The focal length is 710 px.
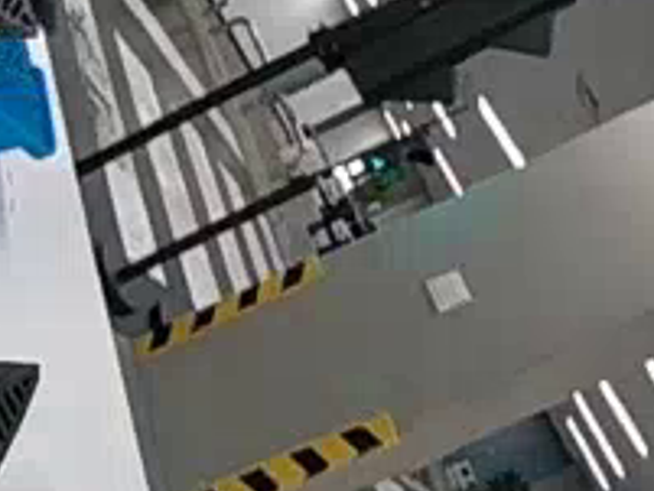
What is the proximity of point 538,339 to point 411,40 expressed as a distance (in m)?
1.044

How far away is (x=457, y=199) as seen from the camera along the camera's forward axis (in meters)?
2.623

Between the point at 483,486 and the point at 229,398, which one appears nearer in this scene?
the point at 229,398

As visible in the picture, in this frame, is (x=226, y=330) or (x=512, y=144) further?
(x=512, y=144)

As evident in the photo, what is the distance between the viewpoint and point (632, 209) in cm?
244.2

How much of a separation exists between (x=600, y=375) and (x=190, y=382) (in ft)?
5.091

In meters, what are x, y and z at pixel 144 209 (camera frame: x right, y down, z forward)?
(-0.944, -0.188, 3.588)

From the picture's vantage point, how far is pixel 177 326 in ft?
8.930

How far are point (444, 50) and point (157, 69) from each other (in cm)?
380.5

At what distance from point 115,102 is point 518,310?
2.635m

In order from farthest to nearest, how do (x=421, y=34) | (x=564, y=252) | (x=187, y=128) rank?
(x=187, y=128) > (x=564, y=252) > (x=421, y=34)

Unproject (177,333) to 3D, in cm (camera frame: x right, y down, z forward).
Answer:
(-57.9, 33.3, 270.8)

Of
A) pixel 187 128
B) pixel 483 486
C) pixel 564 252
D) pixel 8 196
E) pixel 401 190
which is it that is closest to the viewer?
pixel 8 196

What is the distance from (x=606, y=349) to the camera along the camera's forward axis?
2473 mm

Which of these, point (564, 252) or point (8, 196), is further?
point (564, 252)

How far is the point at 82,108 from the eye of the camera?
3.384 metres

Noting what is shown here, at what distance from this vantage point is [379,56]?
7.010 feet

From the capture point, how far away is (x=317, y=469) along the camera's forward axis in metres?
2.405

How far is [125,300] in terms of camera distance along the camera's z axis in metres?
2.819

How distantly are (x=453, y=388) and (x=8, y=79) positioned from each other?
2000mm

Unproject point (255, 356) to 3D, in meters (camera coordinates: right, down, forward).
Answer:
(-0.266, 0.397, 2.588)

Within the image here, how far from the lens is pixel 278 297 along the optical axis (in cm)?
266.0

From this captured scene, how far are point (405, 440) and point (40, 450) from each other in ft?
7.138
